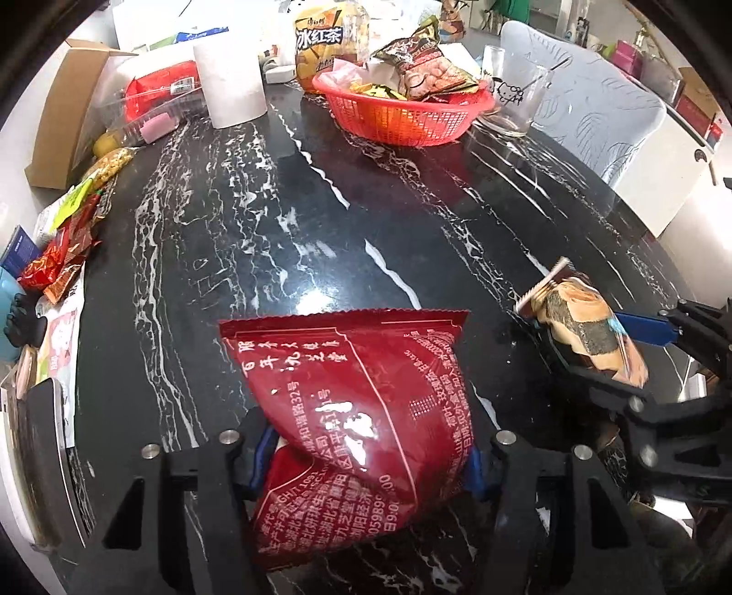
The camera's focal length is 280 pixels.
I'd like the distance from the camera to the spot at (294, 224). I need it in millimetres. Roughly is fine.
175 millimetres
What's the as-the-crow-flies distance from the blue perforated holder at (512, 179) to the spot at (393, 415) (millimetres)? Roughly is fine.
This image doesn't seem to have a blue perforated holder in it.
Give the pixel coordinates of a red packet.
(357, 408)
